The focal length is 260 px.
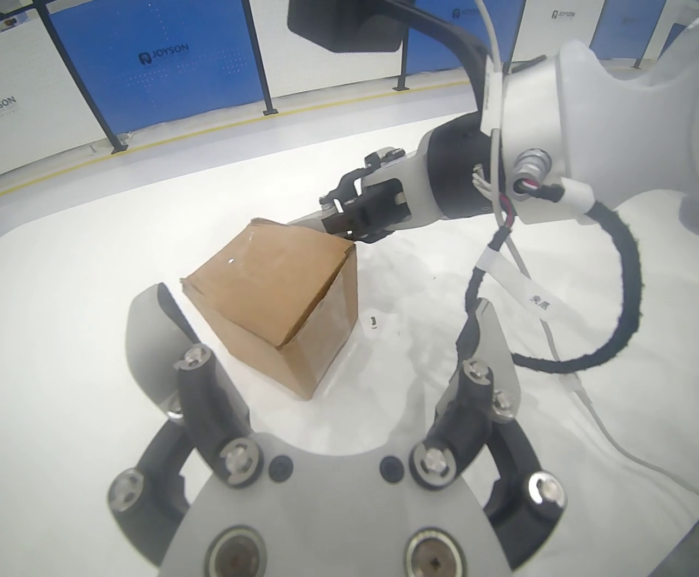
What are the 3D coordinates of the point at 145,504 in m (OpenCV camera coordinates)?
(-0.049, 0.054, 0.061)

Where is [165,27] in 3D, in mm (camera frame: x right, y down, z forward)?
(-1375, -2053, 1859)

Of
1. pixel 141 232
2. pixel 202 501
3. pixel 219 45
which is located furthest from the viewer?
pixel 219 45

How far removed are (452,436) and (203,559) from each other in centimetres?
6.1

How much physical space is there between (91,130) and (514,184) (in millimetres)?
3592

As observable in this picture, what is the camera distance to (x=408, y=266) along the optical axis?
0.861 ft

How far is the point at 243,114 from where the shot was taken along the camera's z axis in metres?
2.557

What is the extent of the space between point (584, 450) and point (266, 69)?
3123mm

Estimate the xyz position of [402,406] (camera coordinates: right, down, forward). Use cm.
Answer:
(4.4, 8.1, 17.9)

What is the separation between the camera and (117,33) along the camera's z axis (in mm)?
1791

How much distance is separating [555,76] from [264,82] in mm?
3026

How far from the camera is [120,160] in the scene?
2284 millimetres

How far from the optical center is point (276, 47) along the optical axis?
7.202 feet

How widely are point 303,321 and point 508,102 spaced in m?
0.130

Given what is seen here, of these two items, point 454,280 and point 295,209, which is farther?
point 295,209

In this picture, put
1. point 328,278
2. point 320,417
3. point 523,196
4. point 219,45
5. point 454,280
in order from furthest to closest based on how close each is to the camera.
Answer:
point 219,45 > point 454,280 > point 320,417 > point 328,278 > point 523,196

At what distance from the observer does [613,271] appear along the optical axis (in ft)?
0.785

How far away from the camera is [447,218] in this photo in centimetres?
15.5

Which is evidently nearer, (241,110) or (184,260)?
(184,260)

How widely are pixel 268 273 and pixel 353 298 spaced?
6.4 cm

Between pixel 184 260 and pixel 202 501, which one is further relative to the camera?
pixel 184 260

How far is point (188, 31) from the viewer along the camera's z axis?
1.922 meters

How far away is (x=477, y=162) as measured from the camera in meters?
0.123
